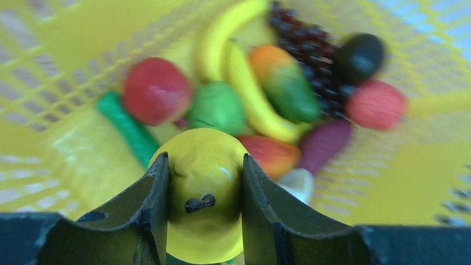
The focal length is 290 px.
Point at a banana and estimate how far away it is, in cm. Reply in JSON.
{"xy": [252, 8], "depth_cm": 38.5}
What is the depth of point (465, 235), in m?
0.034
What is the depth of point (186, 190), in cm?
12.6
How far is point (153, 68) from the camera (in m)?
0.292
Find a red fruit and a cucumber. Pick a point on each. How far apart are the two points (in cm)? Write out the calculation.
Red fruit: at (157, 88), depth ≈ 28.5 cm
Cucumber: at (138, 137), depth ≈ 31.1 cm
Offset in the image plane ≈ 5.6 cm
Depth offset = 31.1 - 28.5 = 2.6 cm
Straight-line distance = √(offset in the image plane² + depth offset²) = √(5.6² + 2.6²) = 6.2 cm
